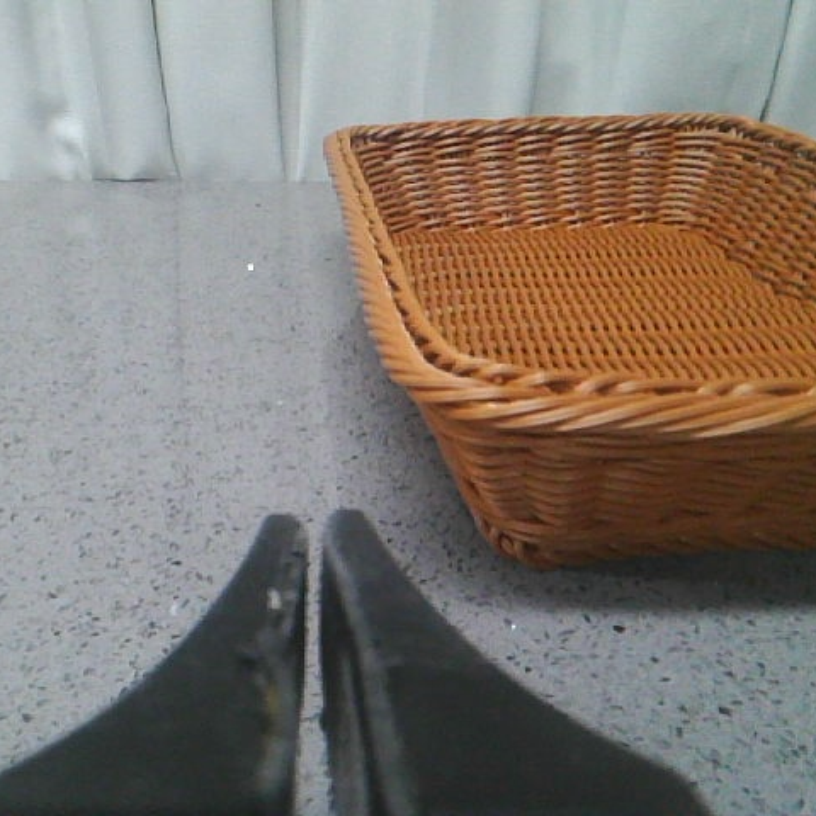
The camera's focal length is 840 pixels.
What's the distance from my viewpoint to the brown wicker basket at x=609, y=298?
38.0 cm
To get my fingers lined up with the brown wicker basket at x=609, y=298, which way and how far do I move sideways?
Right by 13.9 cm
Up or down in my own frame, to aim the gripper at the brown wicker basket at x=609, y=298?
Down
